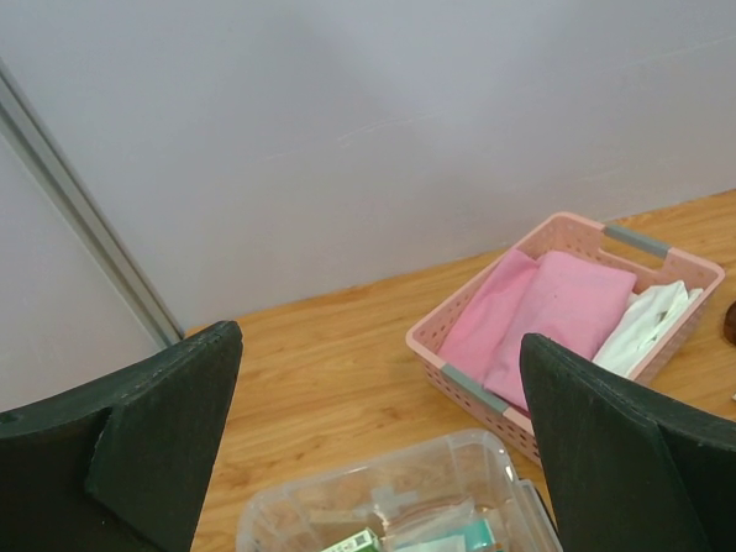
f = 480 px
What distance is the spot at (73, 62) from the camera at? Round it. Roughly 0.52 m
What's the distance to the spot at (609, 87) from the camera position? Round it. Roughly 0.61 m
please estimate depth for the spot at (184, 394)
Round it. Roughly 0.11 m
In this picture, how far from the camera is the spot at (569, 504)? Round it. Roughly 0.11 m
